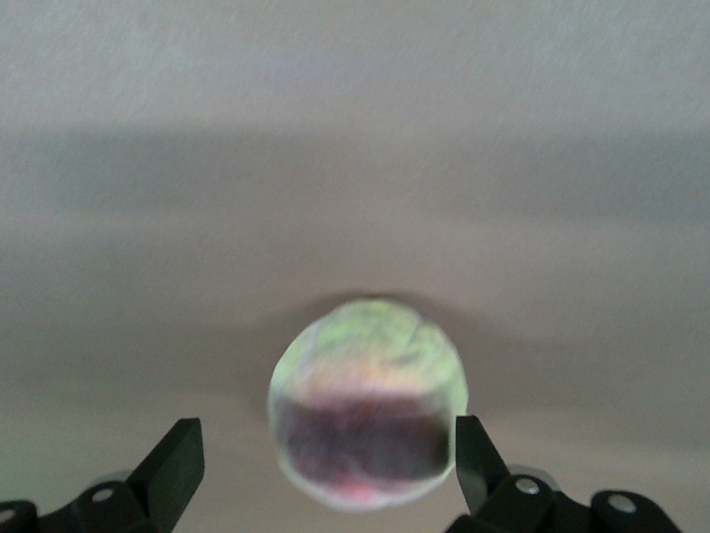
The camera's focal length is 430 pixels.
Input: Calculate the distance from point [259, 339] to the pale fruit near [367, 404]. (in meters)
Output: 0.070 m
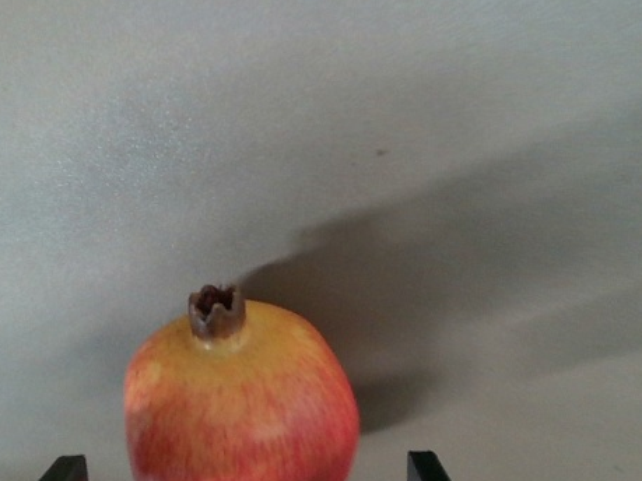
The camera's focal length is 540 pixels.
Input: Calculate the distance from the fruit near [238, 424] to point [550, 346]. (in meters)
Output: 0.106 m
